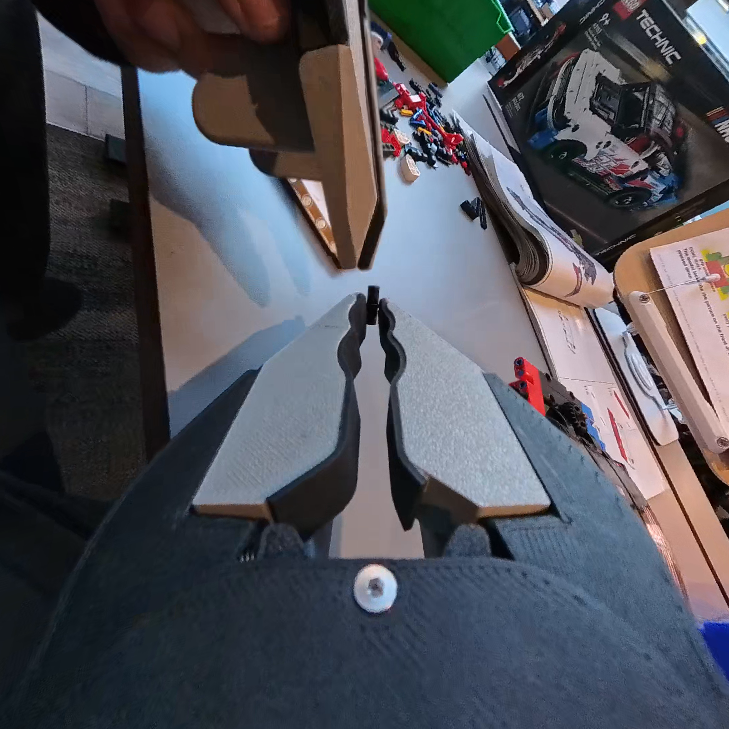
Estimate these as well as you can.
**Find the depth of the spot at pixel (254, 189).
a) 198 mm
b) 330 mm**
a)

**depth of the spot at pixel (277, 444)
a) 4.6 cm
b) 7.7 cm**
b)

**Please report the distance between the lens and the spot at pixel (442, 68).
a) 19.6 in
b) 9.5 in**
a)

